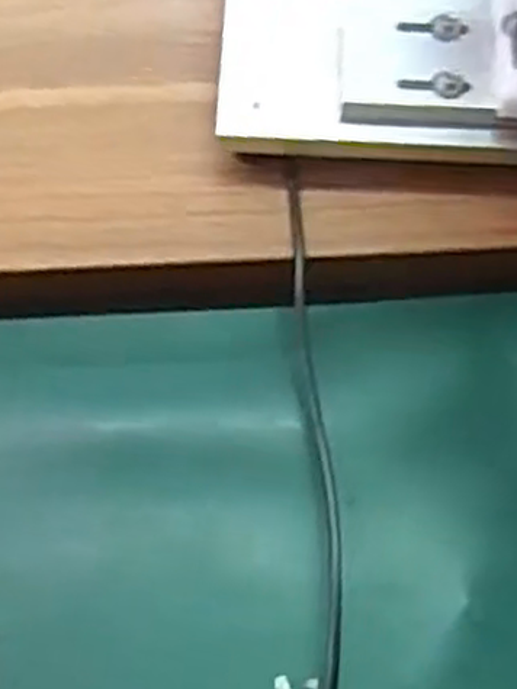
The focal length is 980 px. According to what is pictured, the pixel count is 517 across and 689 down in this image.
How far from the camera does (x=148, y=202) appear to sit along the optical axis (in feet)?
1.370

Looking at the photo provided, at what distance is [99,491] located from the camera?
0.383m

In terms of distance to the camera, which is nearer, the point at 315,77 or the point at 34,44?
the point at 315,77

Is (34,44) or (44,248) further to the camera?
(34,44)

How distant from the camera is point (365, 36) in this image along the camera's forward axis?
0.423m

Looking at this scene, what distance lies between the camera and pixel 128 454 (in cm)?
39.0

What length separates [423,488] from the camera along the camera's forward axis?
428 millimetres

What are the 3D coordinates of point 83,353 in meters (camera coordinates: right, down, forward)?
(-0.073, 0.004, 0.402)

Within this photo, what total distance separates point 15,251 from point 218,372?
9.8 centimetres

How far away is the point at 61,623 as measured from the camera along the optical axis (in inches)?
14.12

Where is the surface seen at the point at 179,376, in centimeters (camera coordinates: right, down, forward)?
(-3.3, 1.4, 40.1)

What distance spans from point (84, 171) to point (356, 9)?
0.132 meters

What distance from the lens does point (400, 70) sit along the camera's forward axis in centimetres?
41.4

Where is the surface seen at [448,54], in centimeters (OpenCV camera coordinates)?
(7.5, -11.5, 41.6)

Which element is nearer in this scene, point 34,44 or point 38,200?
point 38,200

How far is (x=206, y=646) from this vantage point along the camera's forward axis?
1.176ft

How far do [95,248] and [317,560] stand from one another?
6.15 inches

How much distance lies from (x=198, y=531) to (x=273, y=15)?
0.220m

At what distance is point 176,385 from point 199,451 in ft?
0.096

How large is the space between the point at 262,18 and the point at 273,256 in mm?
105

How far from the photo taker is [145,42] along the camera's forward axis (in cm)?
46.3
